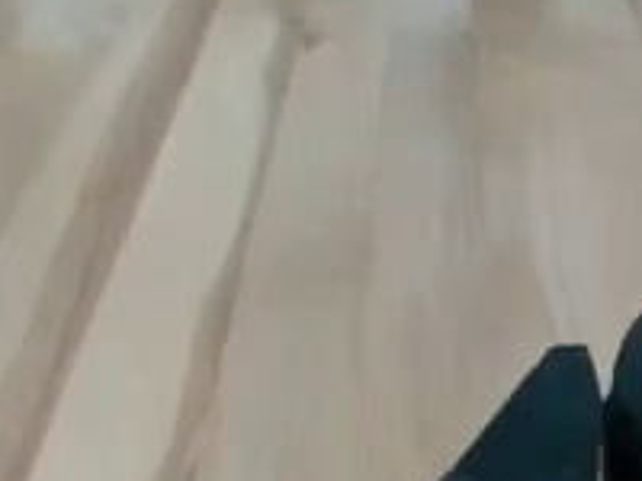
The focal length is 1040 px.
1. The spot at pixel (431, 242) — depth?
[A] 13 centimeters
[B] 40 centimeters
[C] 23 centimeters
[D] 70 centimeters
[B]
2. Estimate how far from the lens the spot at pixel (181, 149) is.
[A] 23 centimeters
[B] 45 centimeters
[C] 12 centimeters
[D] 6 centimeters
[B]
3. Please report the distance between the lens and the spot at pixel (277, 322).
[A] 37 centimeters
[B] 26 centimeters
[A]
